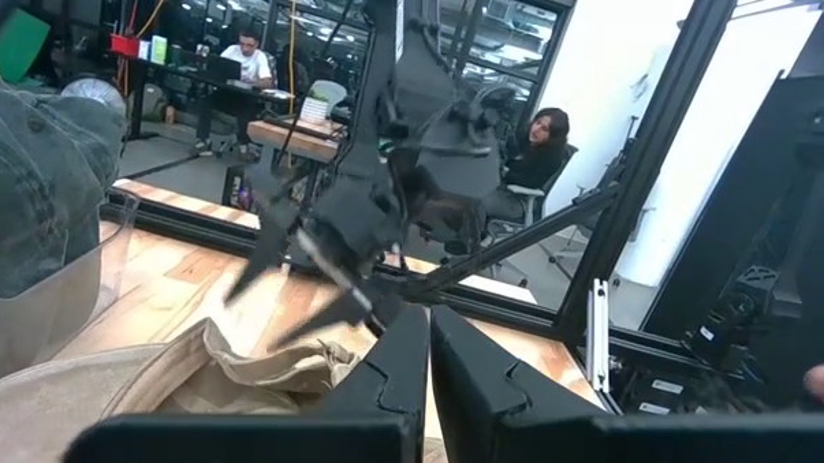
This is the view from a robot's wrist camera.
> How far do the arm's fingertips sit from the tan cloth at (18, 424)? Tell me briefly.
30.6 centimetres in a straight line.
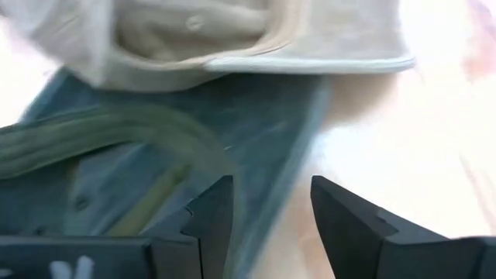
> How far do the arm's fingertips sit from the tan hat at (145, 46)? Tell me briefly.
11.7 centimetres in a straight line.
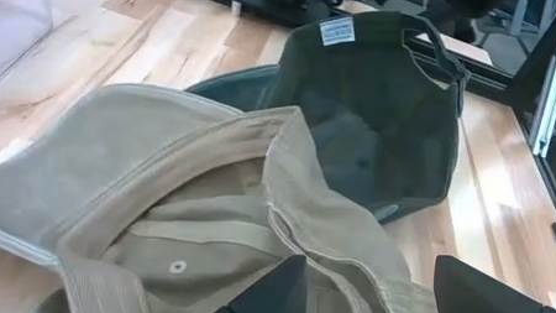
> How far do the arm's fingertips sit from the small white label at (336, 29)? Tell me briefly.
32.0 centimetres in a straight line.
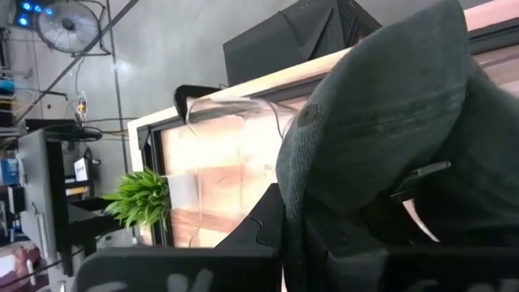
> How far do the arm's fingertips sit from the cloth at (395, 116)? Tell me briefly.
5.7 centimetres in a straight line.
